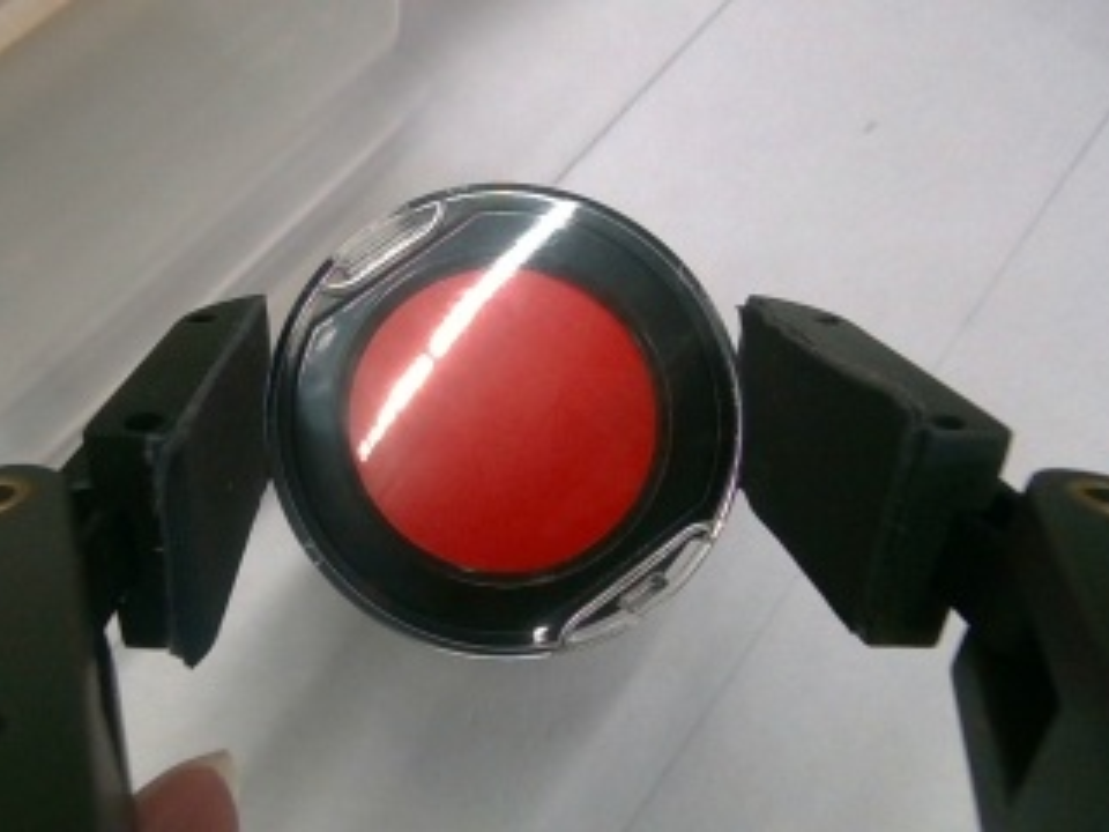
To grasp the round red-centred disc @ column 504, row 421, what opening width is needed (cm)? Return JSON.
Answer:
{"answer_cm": 3.6}
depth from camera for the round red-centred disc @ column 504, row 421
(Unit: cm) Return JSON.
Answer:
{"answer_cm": 9.0}
